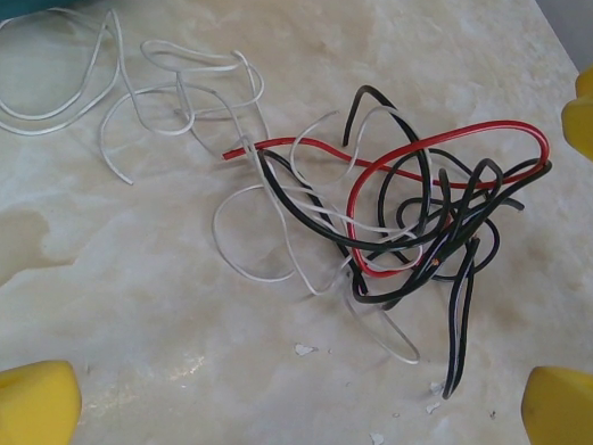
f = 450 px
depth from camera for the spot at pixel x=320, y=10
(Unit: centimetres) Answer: roughly 30.8cm
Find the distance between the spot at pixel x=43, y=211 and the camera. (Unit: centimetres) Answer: roughly 17.2cm
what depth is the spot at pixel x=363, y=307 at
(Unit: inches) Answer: roughly 9.1in
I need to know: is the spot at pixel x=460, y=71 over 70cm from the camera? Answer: no
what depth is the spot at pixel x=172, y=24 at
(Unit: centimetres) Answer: roughly 23.8cm
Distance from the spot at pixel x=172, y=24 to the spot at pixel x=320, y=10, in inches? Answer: roughly 4.5in
